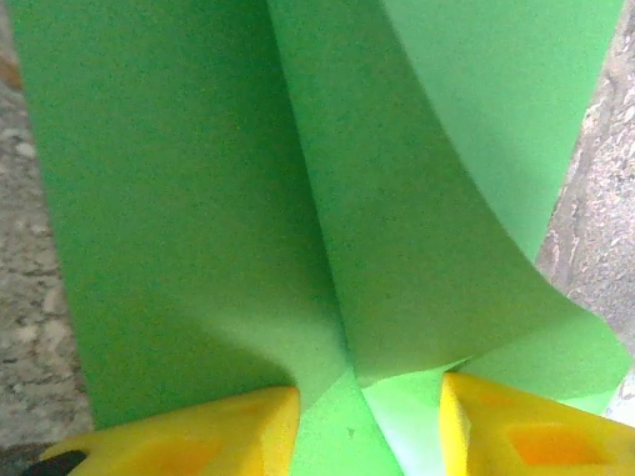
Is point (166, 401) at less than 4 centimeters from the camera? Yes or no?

No.

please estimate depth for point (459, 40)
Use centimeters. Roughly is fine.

7 centimeters, roughly.

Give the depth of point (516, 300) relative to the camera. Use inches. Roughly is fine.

Roughly 3 inches.

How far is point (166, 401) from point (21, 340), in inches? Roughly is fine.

Estimated: 1 inch.

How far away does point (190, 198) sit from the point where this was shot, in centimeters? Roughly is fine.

That's 6 centimeters.

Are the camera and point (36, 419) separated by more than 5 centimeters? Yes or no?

Yes.

